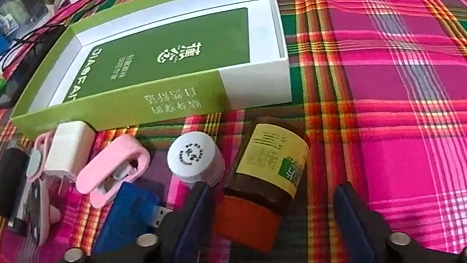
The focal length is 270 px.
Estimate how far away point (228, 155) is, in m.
0.15
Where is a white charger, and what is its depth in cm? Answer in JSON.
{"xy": [72, 139], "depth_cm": 14.4}
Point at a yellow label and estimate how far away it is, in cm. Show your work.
Position in the image: (276, 153)
Edges: (247, 144), (303, 169)
Apparent span = sqrt((303 - 247)**2 + (169 - 144)**2) = 61 px
Physical span ~ 2.6 cm
Distance from the camera = focal length * physical span / apparent span = 270 * 2.6 / 61 = 11.5 cm
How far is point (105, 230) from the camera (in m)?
0.11
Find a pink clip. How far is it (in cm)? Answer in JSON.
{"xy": [122, 161], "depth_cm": 12.9}
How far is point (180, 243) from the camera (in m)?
0.07
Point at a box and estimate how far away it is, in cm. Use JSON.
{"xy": [202, 46], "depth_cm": 21.2}
